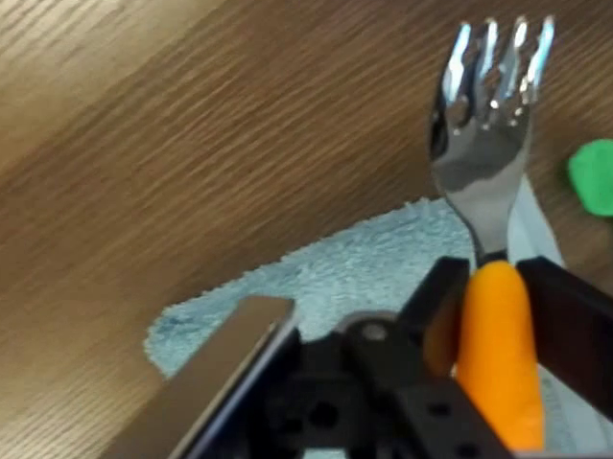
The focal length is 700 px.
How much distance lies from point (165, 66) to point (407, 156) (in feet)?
0.333

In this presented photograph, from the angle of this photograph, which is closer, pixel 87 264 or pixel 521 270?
pixel 521 270

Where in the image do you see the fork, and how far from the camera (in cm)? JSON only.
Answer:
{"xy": [501, 350], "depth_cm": 13.3}

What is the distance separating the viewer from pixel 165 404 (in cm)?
10.5

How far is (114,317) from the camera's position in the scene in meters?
0.316

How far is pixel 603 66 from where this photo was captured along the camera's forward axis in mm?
270

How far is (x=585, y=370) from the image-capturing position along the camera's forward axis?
4.55 inches

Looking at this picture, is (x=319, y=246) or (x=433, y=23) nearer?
(x=433, y=23)

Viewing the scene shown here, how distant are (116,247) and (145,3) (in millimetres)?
101

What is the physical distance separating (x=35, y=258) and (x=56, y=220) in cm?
2.0

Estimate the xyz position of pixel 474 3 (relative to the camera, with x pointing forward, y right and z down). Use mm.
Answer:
(264, 65, -87)

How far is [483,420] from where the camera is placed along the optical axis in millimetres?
93

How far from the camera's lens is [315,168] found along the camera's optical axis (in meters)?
0.290

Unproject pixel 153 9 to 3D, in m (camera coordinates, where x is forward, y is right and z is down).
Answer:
(0.271, -0.057, -0.083)

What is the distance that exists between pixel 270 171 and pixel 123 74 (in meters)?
0.067

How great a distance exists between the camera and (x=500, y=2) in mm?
264

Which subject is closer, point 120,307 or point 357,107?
point 357,107

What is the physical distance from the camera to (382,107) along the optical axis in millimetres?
280
